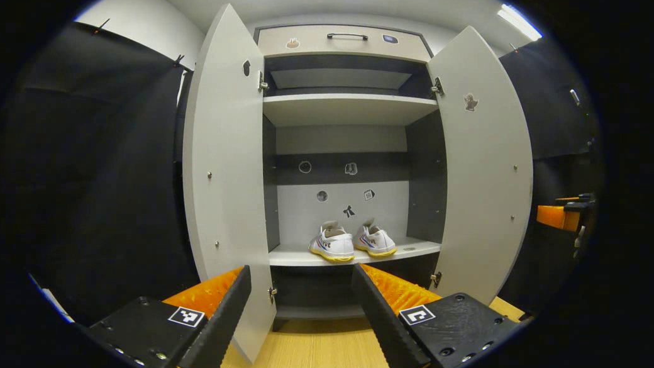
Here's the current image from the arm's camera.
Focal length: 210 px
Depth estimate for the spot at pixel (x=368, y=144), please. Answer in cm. About 68.1 centimetres.
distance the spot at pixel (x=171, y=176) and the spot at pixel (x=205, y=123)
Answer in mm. Around 743 millimetres, point to point.
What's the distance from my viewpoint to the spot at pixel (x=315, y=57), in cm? Maybe 41.9 centimetres.
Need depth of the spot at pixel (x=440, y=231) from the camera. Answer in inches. About 18.4 inches.
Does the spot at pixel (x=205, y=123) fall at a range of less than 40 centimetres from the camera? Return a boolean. true
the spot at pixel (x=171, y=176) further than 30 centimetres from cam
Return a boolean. true
